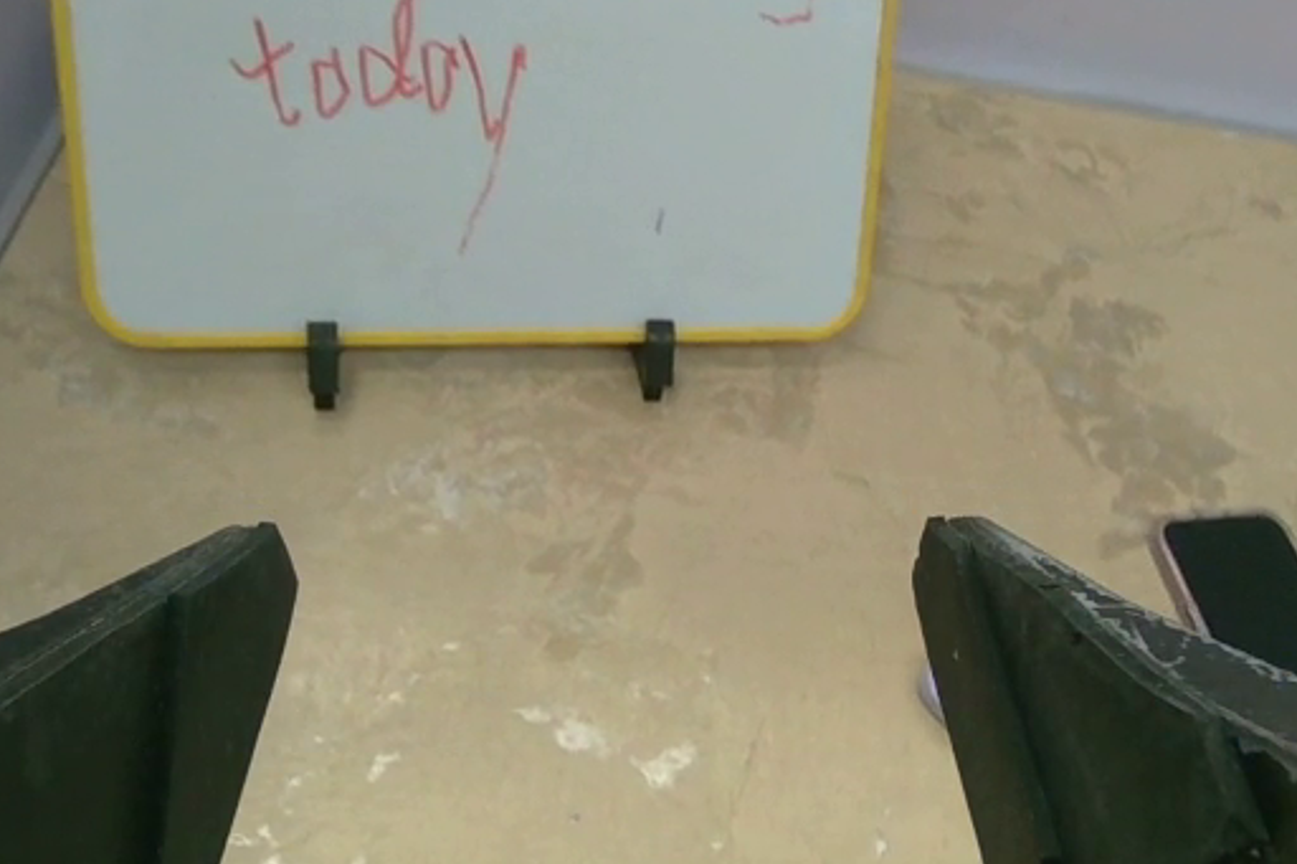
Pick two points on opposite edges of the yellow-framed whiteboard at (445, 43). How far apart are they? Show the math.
Actual span ≈ 34.5 cm
Edge pixels: (56, 43), (890, 43)
Apparent span = 890 − 56 = 834 px
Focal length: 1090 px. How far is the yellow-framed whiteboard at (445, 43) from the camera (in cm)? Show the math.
Depth = focal length × actual span / apparent span = 1090 × 34.5 / 834 = 45.1 cm
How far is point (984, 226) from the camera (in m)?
0.631
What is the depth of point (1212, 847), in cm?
7.5
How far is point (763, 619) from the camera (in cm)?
46.2
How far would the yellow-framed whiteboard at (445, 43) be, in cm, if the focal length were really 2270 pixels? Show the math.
Depth = focal length × actual span / apparent span = 2270 × 34.5 / 834 = 93.9 cm
